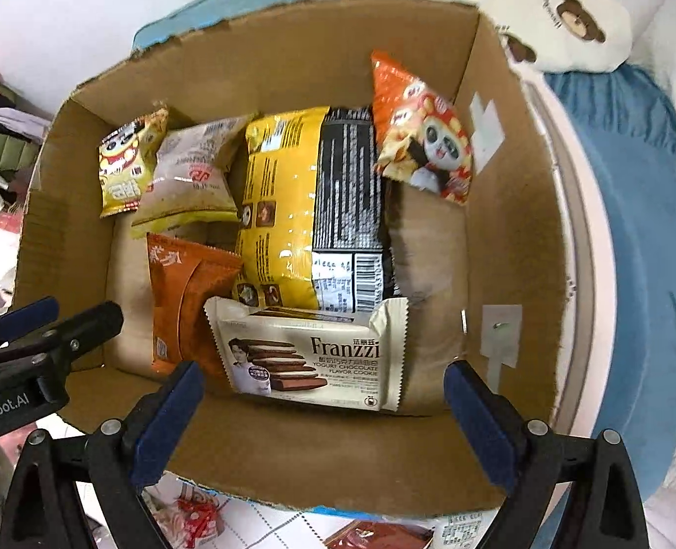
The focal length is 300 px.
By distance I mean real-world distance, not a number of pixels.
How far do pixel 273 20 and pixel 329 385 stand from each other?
0.246 meters

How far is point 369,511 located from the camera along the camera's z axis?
3.79 inches

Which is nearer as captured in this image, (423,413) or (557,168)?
(557,168)

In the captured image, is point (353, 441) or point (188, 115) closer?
point (353, 441)

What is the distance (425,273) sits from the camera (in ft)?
0.707

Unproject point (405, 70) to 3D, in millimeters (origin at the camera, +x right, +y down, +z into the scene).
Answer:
(53, -152, 187)

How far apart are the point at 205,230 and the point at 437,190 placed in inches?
7.04

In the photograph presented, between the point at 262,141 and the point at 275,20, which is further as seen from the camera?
the point at 262,141

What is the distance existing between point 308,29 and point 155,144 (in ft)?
0.553

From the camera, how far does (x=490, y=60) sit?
0.448 ft

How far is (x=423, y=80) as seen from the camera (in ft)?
0.645

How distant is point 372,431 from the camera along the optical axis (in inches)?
6.97

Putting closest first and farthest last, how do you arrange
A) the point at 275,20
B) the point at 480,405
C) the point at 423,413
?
1. the point at 480,405
2. the point at 275,20
3. the point at 423,413

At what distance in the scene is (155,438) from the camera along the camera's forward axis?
6.5 centimetres

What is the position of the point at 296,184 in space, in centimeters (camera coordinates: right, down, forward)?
(-2.8, -6.1, 19.9)

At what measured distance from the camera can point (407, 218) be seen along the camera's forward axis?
22.2 centimetres

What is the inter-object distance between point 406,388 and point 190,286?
169 millimetres

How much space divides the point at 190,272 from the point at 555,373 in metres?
0.223

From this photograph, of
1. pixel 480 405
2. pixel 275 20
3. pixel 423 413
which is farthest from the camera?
pixel 423 413

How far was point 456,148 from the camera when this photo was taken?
0.185m

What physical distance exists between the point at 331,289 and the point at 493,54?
184mm

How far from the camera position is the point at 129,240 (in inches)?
9.96

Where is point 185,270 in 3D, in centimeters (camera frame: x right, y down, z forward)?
(-10.9, -0.3, 19.9)
